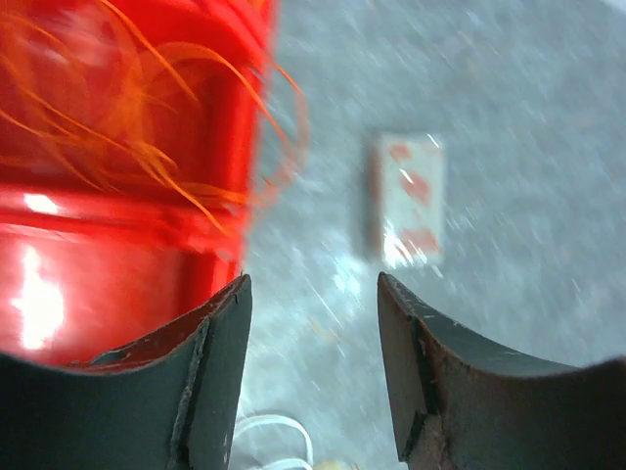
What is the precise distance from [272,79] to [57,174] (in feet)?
0.531

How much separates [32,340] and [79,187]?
0.099 meters

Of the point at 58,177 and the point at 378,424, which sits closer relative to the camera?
the point at 58,177

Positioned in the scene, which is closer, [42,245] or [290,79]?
[42,245]

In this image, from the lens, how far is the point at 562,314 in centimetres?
51.3

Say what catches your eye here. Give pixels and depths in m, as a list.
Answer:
- small packet [411,201]: 0.336 m

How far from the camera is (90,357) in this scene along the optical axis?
0.250 meters

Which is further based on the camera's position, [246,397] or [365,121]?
[365,121]

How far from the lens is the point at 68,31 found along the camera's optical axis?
0.228 m

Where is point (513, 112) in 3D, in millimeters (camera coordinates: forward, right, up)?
(429, 219, 140)

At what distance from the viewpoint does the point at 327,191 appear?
1.069ft

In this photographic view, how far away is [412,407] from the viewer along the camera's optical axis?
0.314 ft

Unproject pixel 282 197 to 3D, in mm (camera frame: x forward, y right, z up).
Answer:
(307, -29, 31)

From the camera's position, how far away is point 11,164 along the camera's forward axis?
0.222 metres

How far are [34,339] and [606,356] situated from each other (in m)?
0.718

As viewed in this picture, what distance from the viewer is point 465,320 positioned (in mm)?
422

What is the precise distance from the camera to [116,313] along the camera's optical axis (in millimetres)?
256

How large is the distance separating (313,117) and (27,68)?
18.9 cm
